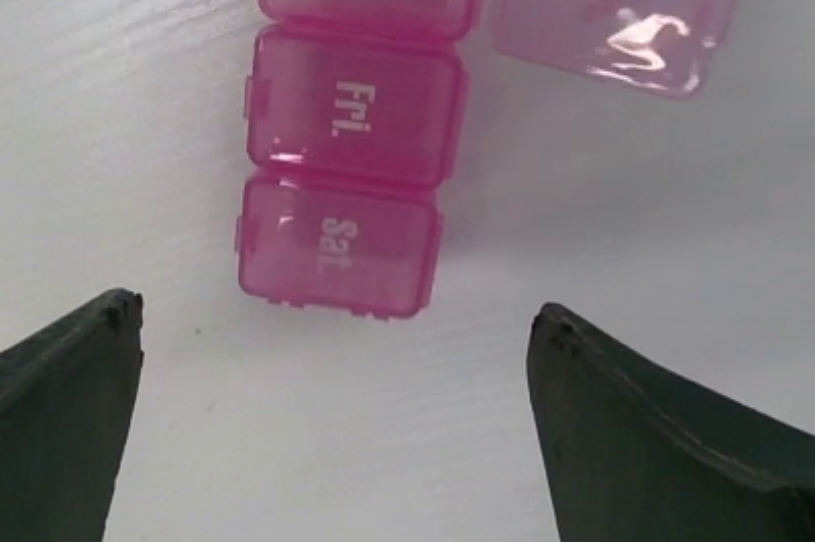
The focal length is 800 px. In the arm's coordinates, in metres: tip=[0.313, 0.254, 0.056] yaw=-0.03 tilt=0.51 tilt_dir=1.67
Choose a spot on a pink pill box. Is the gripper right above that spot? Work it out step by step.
Pink pill box: pixel (322, 243)
Where the gripper would land: (336, 283)
Error right in the image ≈ -0.002 m
Error up in the image ≈ 0.009 m
Image right, in the arm's axes = (cos(yaw), sin(yaw)) = (cos(-0.03), sin(-0.03)) = (1.000, -0.030)
Image up, in the arm's axes = (-sin(yaw), cos(yaw)) = (0.030, 1.000)
Move = error right × image right + error up × image up = -0.002 × (1.000, -0.030) + 0.009 × (0.030, 1.000) = (-0.002, 0.009) m
New position = tip + move = (0.313, 0.254) + (-0.002, 0.009) = (0.311, 0.263) m
Distance to move = √((-0.002)² + 0.009²) = 0.009 m
Lined up (within 0.02 m)? 0.009 < 0.02, so yes
